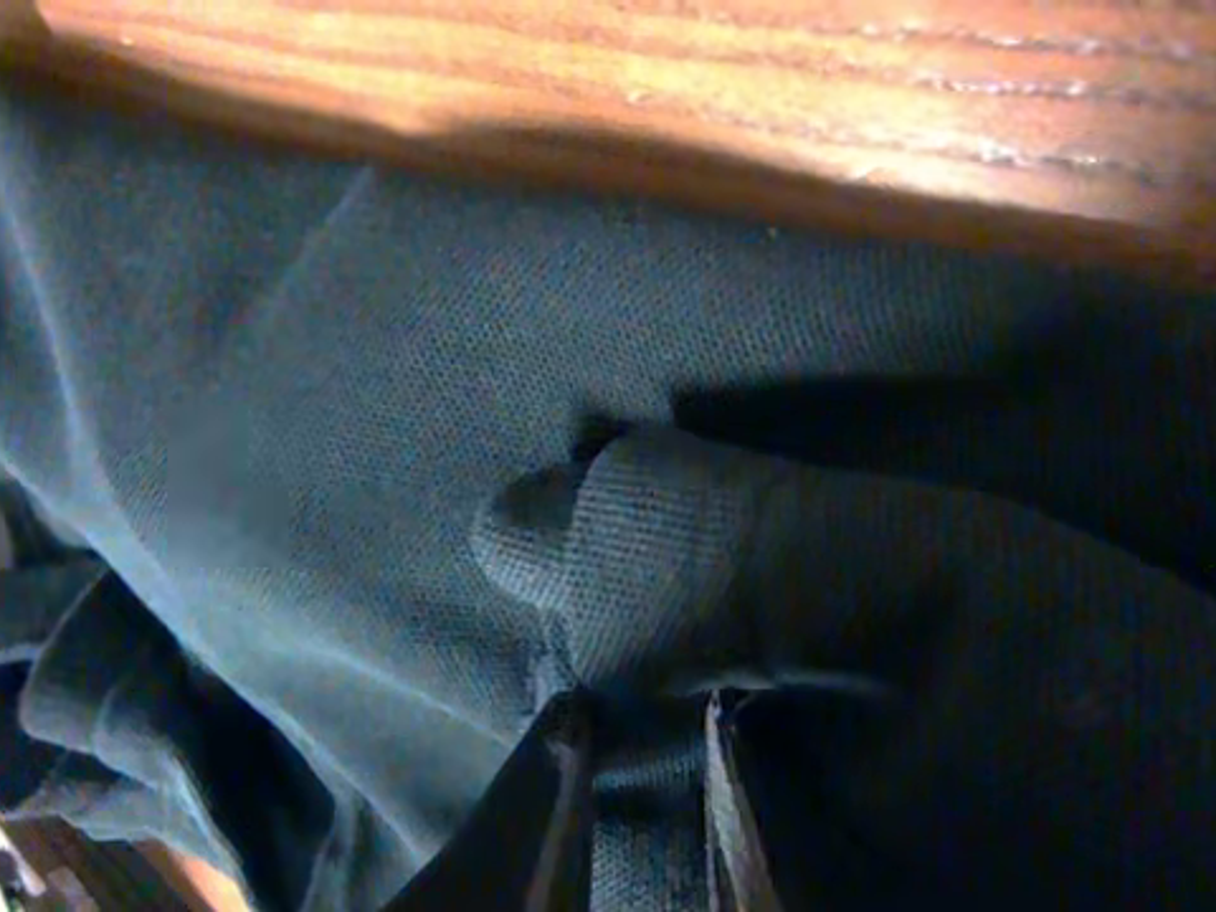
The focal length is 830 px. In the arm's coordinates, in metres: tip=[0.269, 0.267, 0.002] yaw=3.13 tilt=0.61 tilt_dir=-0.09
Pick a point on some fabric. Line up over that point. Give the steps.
Fabric: pixel (477, 447)
Going straight down, the gripper lands at: (644, 754)
Gap right in the picture ≈ -0.021 m
Gap up in the picture ≈ 0.034 m
Picture right, in the arm's axes = (cos(yaw), sin(yaw)) = (cos(3.13), sin(3.13)) = (-1.000, 0.012)
Picture up, in the arm's axes = (-sin(yaw), cos(yaw)) = (-0.012, -1.000)
Move = gap right × picture right + gap up × picture up = -0.021 × (-1.000, 0.012) + 0.034 × (-0.012, -1.000) = (0.021, -0.034) m
New position = tip + move = (0.269, 0.267) + (0.021, -0.034) = (0.290, 0.233) m
Length of the move = √(0.021² + (-0.034)²) = 0.040 m
Lined up already (within 0.02 m)? 0.040 ≥ 0.02, so no
